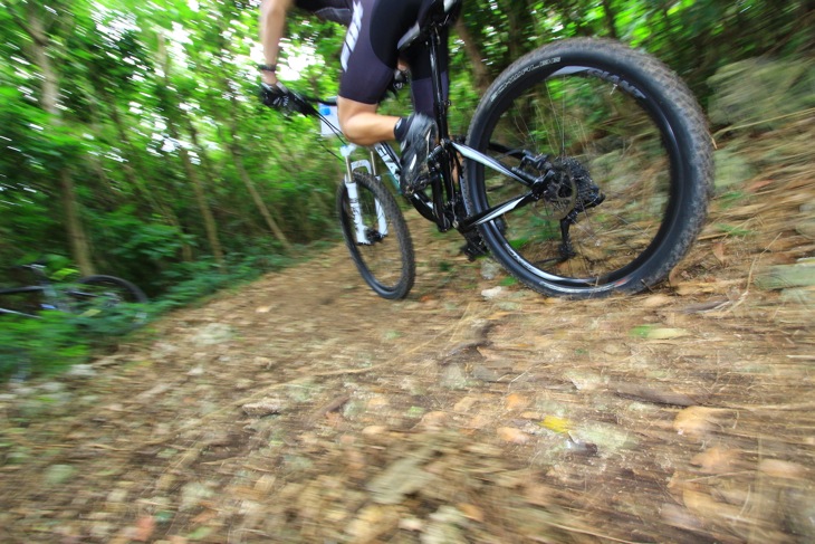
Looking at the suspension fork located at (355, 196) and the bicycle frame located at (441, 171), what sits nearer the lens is the bicycle frame.
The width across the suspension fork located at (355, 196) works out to 16 cm.
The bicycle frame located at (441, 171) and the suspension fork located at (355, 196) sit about 73 cm from each other.
